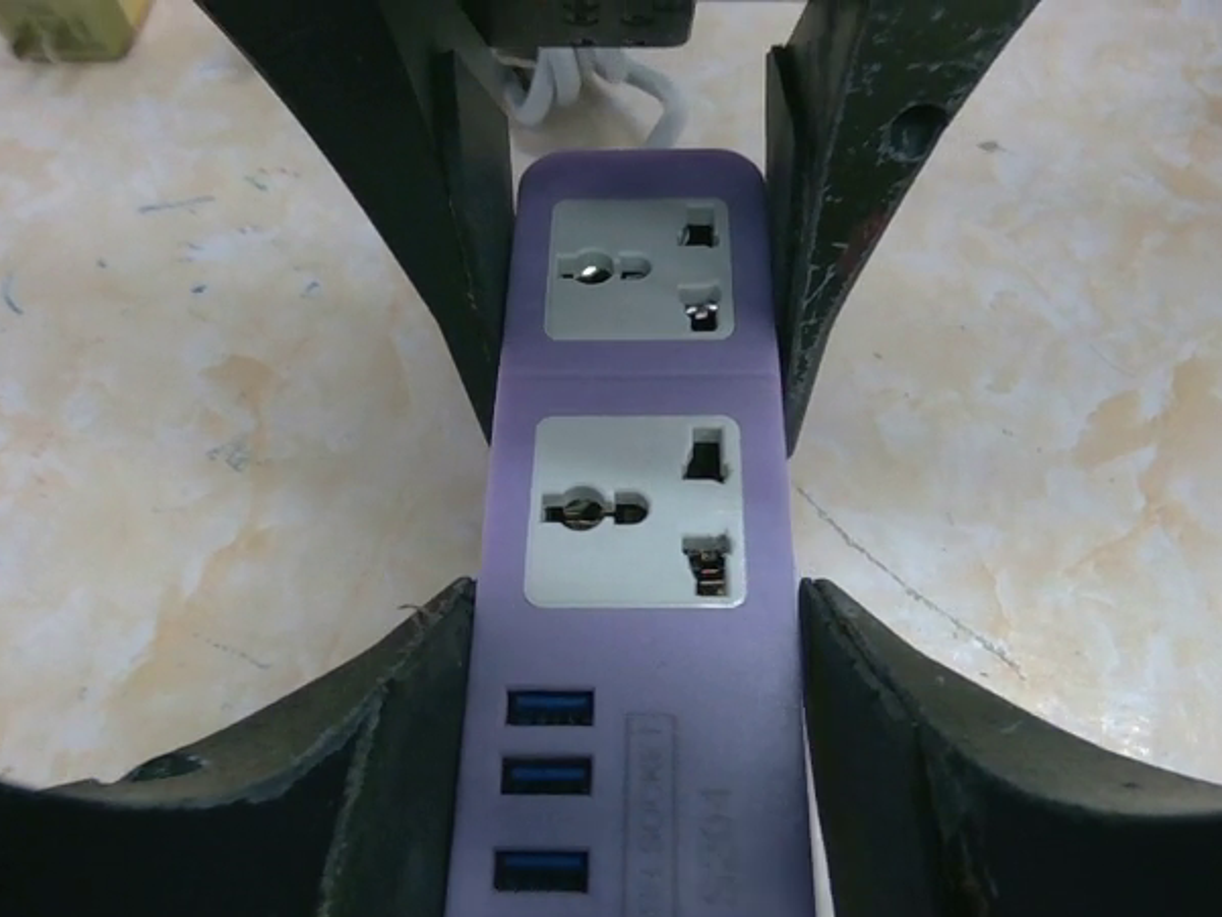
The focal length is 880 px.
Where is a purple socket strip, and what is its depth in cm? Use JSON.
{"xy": [631, 859], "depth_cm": 11.6}
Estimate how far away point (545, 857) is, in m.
0.116
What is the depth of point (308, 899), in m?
0.069
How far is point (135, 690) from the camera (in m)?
0.206
